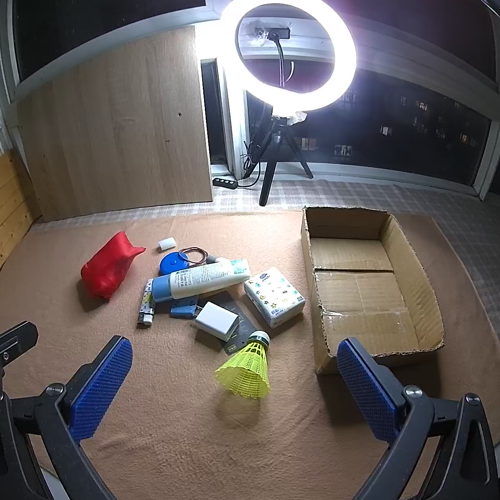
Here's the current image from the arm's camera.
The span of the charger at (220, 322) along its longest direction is 5.3 centimetres.
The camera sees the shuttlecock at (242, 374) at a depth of 23.3 centimetres.
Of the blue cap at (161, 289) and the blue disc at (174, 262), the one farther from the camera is the blue disc.
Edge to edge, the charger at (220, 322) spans 3.6 centimetres.
